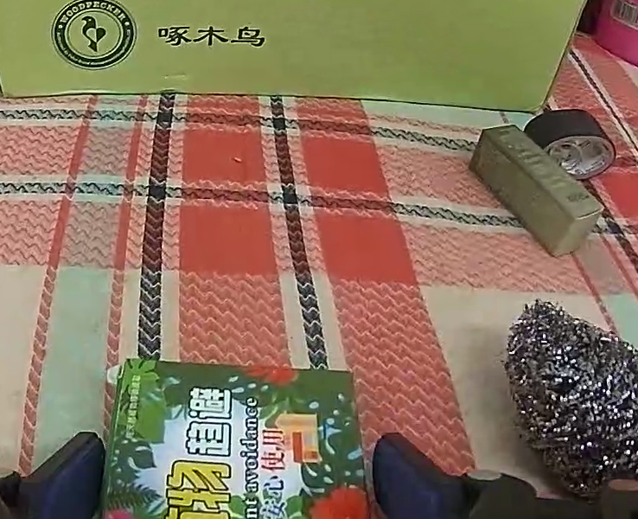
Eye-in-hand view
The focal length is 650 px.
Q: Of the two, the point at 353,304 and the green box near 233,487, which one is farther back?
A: The point at 353,304
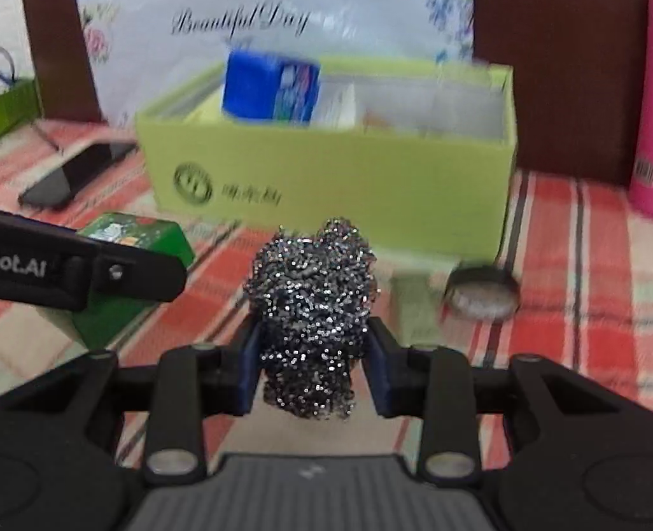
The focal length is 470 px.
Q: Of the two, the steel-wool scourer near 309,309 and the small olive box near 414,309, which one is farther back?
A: The small olive box
